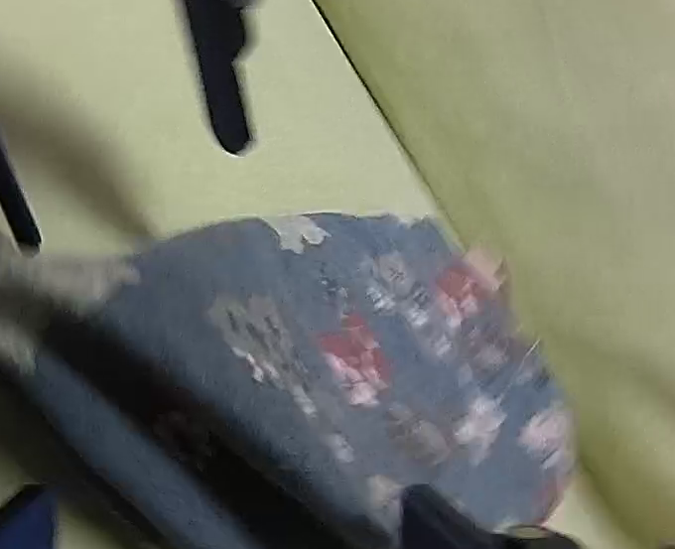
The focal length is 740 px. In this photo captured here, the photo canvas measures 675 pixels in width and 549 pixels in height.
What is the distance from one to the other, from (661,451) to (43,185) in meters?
0.56

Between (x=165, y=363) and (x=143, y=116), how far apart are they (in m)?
0.16

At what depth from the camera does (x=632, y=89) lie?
60.7 cm

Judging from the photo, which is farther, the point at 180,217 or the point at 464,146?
the point at 464,146

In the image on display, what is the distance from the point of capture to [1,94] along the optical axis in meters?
0.25

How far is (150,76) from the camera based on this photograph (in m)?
0.35

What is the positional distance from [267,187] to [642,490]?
46.0 centimetres

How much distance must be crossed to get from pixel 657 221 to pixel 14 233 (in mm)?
542

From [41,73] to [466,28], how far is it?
1.570ft

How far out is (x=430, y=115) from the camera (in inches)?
26.75

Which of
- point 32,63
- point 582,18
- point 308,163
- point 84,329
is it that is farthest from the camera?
point 582,18

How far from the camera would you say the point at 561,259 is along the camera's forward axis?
63.5 centimetres

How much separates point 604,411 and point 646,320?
90 millimetres

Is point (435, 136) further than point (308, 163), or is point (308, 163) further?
point (435, 136)

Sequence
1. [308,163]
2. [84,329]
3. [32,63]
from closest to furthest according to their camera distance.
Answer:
[84,329], [32,63], [308,163]

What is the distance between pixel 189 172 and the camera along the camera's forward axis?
13.07 inches

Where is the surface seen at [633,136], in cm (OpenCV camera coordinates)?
(26.1, -12.3, 60.8)

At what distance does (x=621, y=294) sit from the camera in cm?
61.4

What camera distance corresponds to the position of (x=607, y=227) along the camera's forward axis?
0.62 meters

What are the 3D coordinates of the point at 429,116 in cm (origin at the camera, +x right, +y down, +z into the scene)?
(8.7, -14.7, 67.9)

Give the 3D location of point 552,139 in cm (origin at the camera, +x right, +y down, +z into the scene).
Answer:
(19.2, -12.1, 63.6)

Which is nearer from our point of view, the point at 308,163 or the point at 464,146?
the point at 308,163

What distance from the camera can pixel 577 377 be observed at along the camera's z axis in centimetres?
63.4
